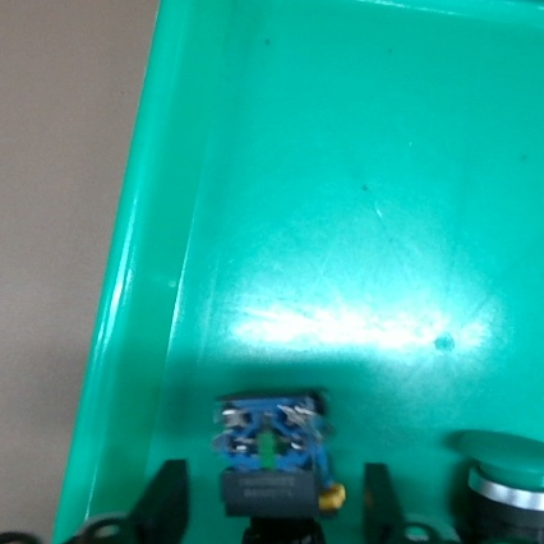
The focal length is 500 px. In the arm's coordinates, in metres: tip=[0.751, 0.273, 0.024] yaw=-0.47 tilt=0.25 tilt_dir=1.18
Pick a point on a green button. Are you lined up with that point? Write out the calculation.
Green button: pixel (271, 447)
Spot straight below the gripper: (278, 488)
Offset right in the picture ~ -0.001 m
Offset up in the picture ~ 0.015 m
Picture right, in the arm's axes = (cos(yaw), sin(yaw)) = (cos(-0.47), sin(-0.47)) = (0.892, -0.453)
Picture up, in the arm's axes = (-sin(yaw), cos(yaw)) = (0.453, 0.892)
Move = offset right * picture right + offset up * picture up = -0.001 * (0.892, -0.453) + 0.015 * (0.453, 0.892) = (0.006, 0.014) m
New position = tip + move = (0.751, 0.273) + (0.006, 0.014) = (0.757, 0.287) m
Length of the move = sqrt(0.006**2 + 0.014**2) = 0.015 m
Lined up (within 0.02 m)? 0.015 < 0.02, so yes
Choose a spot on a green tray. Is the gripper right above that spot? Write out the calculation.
Green tray: pixel (321, 192)
Spot straight below the gripper: (278, 488)
Offset right in the picture ~ 0.017 m
Offset up in the picture ~ 0.111 m
Picture right, in the arm's axes = (cos(yaw), sin(yaw)) = (cos(-0.47), sin(-0.47)) = (0.892, -0.453)
Picture up, in the arm's axes = (-sin(yaw), cos(yaw)) = (0.453, 0.892)
Move = offset right * picture right + offset up * picture up = 0.017 * (0.892, -0.453) + 0.111 * (0.453, 0.892) = (0.065, 0.091) m
New position = tip + move = (0.751, 0.273) + (0.065, 0.091) = (0.816, 0.364) m
Length of the move = sqrt(0.065**2 + 0.091**2) = 0.112 m
Lined up (within 0.02 m)? 0.112 >= 0.02, so no
